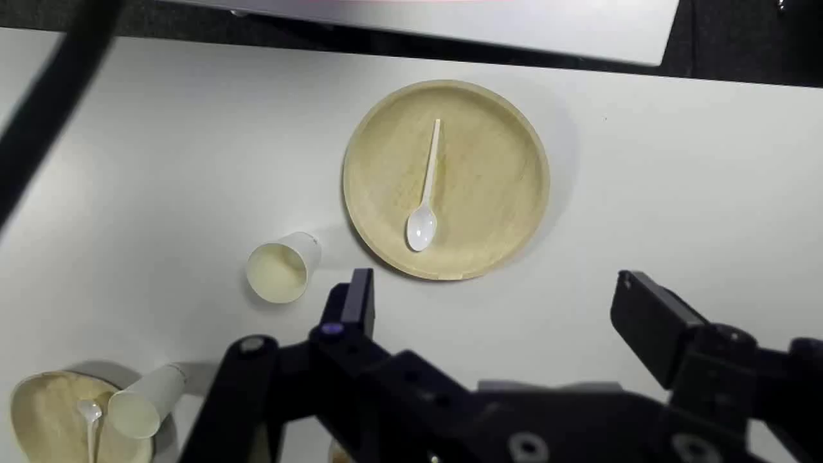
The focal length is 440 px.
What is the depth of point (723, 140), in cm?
51.0
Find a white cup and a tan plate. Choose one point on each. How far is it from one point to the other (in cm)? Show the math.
White cup: pixel (284, 261), depth ~ 60.2 cm
Tan plate: pixel (490, 190), depth ~ 55.2 cm
Gap across the image ~ 28.7 cm
Depth gap = 60.2 - 55.2 = 5.0 cm
Straight-line distance = sqrt(gap across the image**2 + depth gap**2) = sqrt(28.7**2 + 5.0**2) = 29.1 cm
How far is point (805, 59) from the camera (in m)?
1.199
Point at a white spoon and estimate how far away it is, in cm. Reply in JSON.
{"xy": [421, 224], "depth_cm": 56.1}
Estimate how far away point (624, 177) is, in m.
0.533
